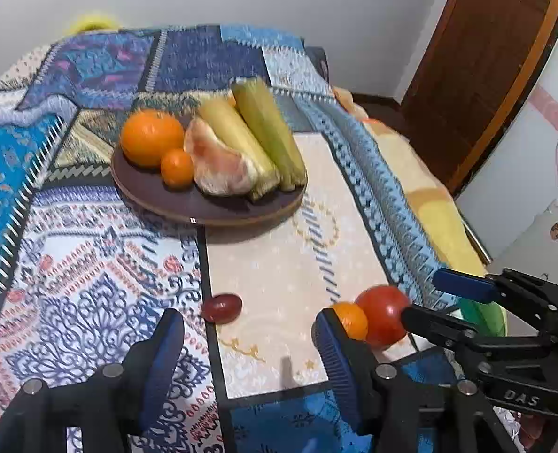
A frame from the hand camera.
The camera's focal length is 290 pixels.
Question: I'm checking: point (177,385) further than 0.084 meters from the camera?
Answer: Yes

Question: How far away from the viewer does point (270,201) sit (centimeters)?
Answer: I'd say 26.1 centimeters.

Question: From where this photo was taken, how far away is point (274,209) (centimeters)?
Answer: Roughly 24.8 centimeters.

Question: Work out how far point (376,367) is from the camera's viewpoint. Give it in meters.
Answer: 0.075 meters or so.

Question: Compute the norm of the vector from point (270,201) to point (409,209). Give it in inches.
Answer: Looks like 7.4 inches.

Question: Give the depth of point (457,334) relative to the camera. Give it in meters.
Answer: Roughly 0.129 meters from the viewpoint.

